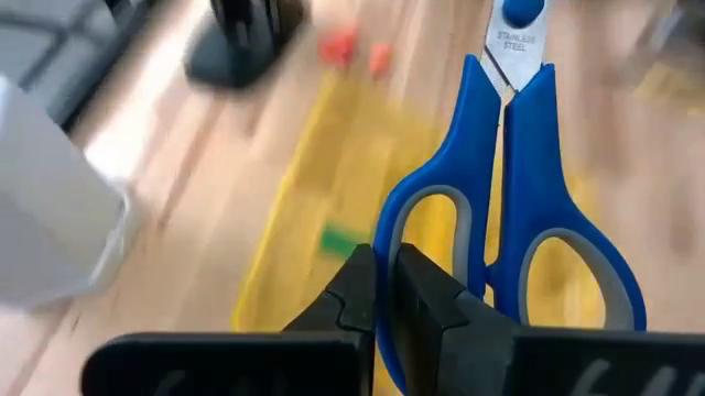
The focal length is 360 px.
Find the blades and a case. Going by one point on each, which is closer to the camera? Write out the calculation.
Blades: at (516, 44), depth ≈ 10.1 cm
Case: at (329, 165), depth ≈ 33.1 cm
Comparison: 10.1 < 33.1
Answer: blades
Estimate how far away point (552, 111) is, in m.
0.10
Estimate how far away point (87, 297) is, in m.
0.28
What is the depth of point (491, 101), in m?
0.10
